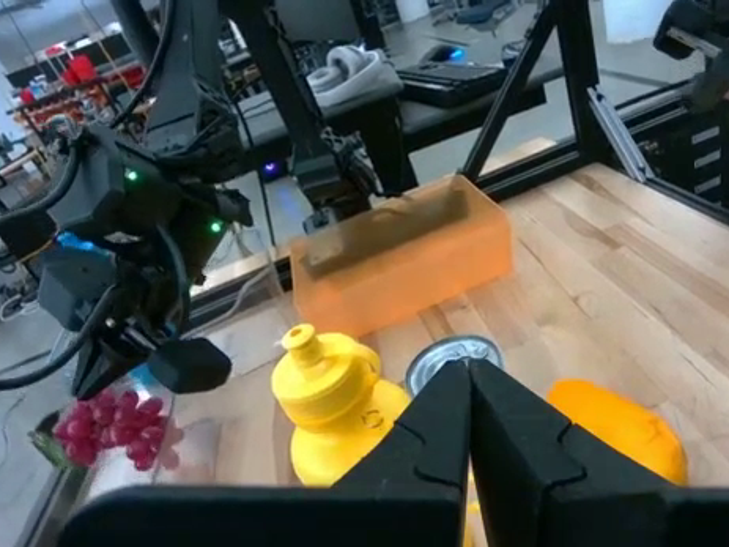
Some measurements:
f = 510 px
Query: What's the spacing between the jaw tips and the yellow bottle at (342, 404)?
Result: Distance from the fingertips to the yellow bottle at (342, 404): 15 cm.
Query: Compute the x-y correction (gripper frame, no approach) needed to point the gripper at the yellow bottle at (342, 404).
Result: It's 5 cm to the left and 8 cm down.
